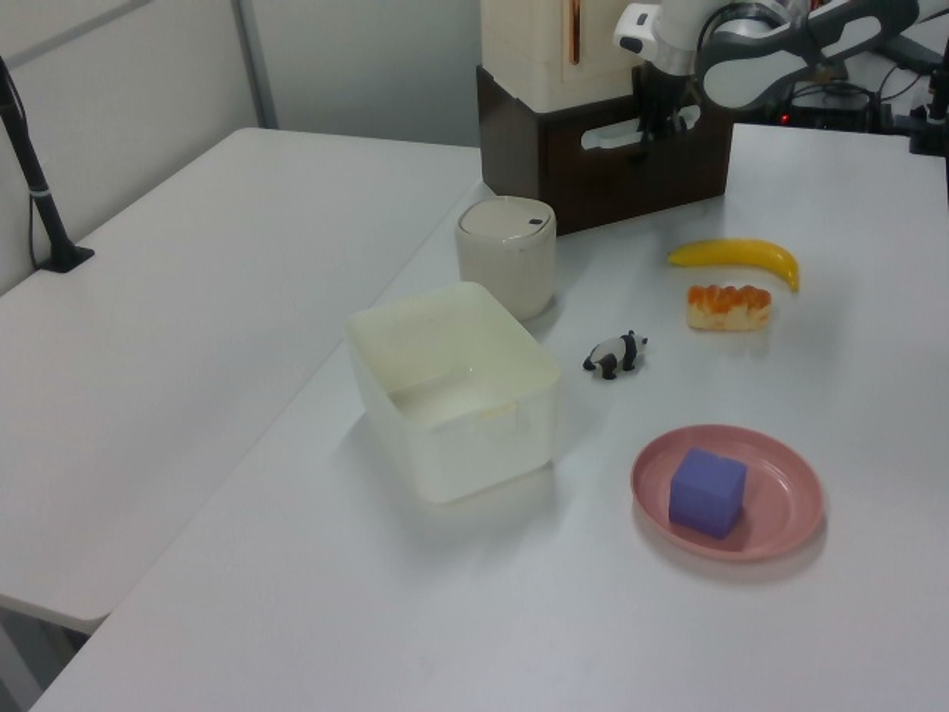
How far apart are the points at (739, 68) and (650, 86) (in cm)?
22.3
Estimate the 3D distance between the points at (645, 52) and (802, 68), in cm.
24.6
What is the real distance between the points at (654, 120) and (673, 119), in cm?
4.7
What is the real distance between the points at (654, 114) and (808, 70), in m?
0.32
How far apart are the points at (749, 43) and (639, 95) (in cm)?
32.1
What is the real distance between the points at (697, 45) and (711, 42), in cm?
8.7
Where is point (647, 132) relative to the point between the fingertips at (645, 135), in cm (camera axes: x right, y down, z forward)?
-0.3, 0.3, -2.9
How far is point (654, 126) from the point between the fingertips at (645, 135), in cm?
5.1
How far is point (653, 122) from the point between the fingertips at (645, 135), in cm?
6.2
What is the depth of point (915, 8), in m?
0.94
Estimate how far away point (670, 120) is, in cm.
130.5
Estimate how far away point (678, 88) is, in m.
1.25
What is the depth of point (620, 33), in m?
1.21
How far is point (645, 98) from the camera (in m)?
1.33
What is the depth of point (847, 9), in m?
0.96
